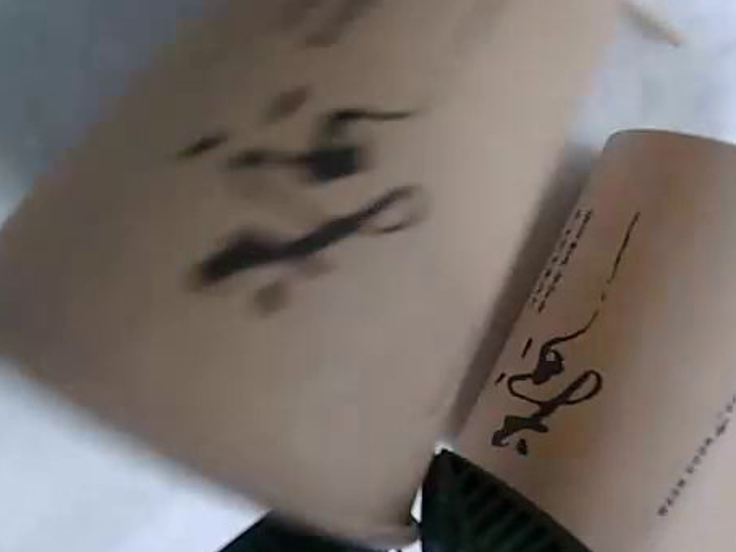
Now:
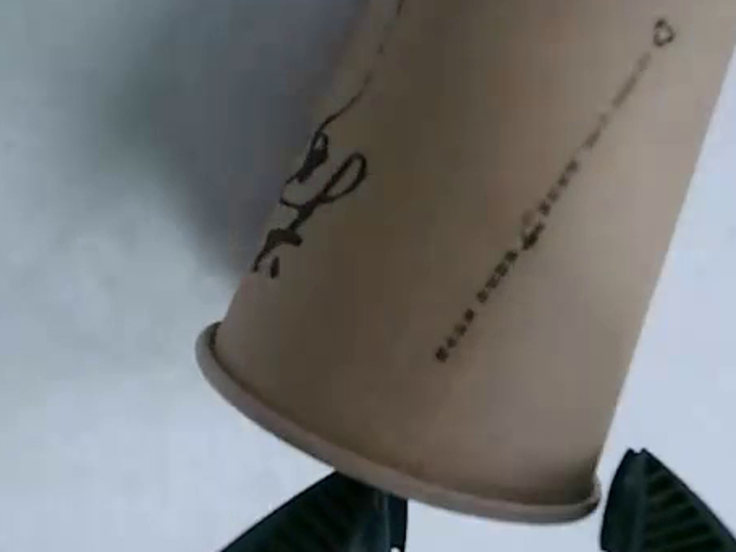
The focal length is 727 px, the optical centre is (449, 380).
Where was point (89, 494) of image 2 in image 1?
out of view
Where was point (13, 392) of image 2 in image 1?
[235, 519]
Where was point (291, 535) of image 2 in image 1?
on the gripper
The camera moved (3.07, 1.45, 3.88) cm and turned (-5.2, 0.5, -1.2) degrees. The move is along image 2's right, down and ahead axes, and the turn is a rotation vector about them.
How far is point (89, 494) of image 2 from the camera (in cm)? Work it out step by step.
Match in image 1: out of view, so can't triangulate
Estimated depth ~ 16.2 cm
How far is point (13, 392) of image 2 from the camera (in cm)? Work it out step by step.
Match in image 1: (235, 519)
Lens distortion: small
Without the rotation = (235, 519) rotated by (5.2, -0.5, 1.2) degrees = (229, 447)
Disparity in x = 229 - 13 = 216 px
Pixels from centre = 229 - 449 = -220 px
Depth = (focal length * move right - pixels from centre * move ahead) / disparity = (727 * 3.07 - (-220) * 3.88) / 216 = (2231.89 - (-853.6)) / 216 = 3085.49 / 216 = 14.3 cm
